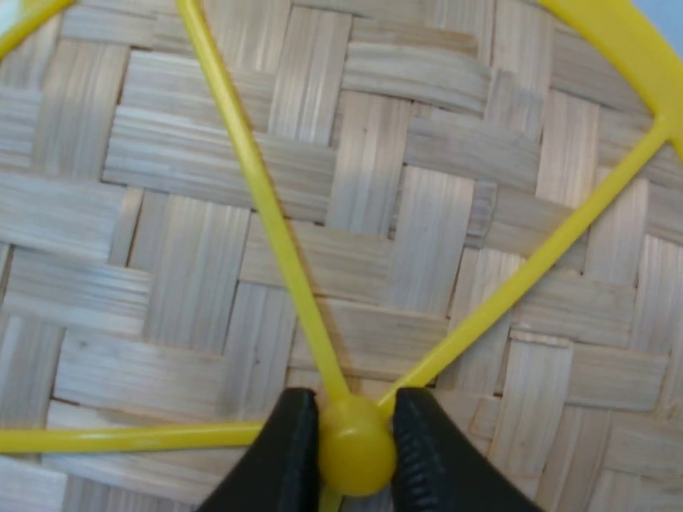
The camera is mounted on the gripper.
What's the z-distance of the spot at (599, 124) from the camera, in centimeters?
13
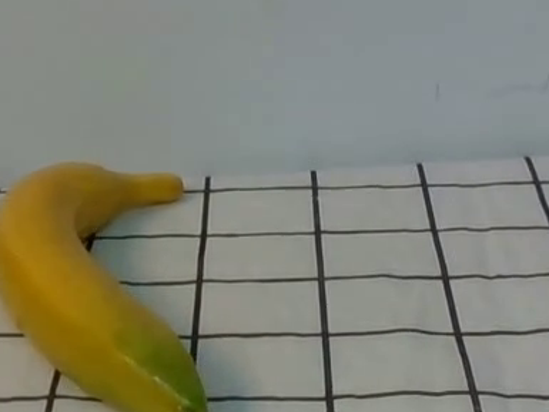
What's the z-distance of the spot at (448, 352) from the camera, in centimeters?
45
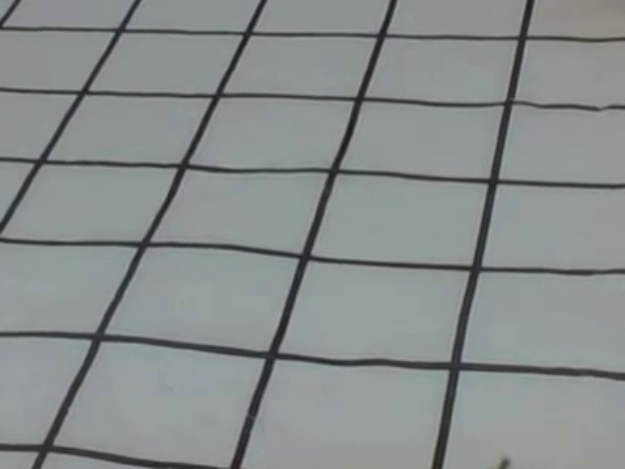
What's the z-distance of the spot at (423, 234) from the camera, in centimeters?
38
